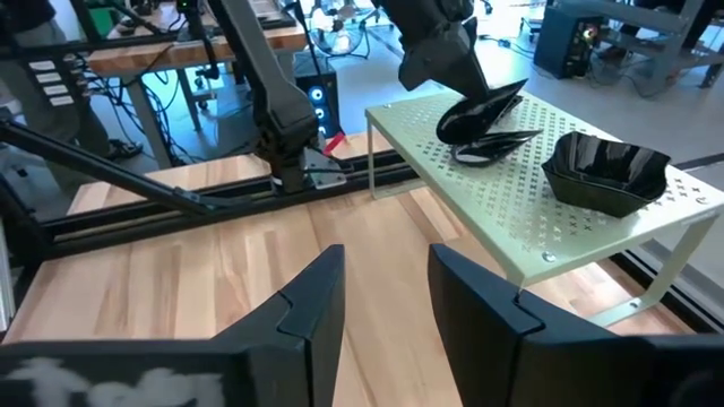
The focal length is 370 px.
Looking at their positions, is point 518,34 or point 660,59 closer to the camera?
point 660,59

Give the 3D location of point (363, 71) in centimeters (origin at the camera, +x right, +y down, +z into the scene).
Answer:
(2.8, -120.8, 341.9)

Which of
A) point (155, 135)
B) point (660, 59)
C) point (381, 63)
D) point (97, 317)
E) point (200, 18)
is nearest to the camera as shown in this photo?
point (97, 317)

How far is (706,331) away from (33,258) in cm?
80.9

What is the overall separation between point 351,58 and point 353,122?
1408 mm

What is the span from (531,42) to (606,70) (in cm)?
90.6

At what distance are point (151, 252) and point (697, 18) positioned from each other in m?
3.668

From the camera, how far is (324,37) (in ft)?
12.071

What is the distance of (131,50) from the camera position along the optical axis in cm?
129.0

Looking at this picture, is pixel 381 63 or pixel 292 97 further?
pixel 381 63

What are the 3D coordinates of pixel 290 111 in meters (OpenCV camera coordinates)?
(-0.095, -0.122, 0.497)

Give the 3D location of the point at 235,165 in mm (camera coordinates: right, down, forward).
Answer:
(-228, -66, 671)

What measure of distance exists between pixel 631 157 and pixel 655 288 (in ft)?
0.592

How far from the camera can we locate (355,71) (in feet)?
11.238

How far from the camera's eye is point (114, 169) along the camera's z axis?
460mm

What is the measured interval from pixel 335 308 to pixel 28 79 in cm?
172.2

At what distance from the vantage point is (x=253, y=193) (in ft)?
1.917

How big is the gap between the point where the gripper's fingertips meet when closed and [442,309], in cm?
2.1

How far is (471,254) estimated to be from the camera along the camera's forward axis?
1.592ft

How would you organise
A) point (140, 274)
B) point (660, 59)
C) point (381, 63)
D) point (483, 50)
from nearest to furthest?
point (140, 274) < point (660, 59) < point (381, 63) < point (483, 50)

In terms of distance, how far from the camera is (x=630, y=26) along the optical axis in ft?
10.181

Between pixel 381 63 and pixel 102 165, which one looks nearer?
pixel 102 165

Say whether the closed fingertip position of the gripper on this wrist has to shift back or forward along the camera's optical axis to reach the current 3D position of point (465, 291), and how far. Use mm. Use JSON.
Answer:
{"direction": "back", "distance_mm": 31}

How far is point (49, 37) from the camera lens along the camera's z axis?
1.276 meters

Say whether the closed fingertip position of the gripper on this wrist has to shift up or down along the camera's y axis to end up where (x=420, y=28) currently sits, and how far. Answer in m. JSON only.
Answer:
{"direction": "up", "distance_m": 0.168}

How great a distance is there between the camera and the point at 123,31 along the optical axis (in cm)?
137.5

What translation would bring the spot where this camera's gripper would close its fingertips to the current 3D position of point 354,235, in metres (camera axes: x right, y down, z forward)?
(-0.019, 0.030, 0.413)
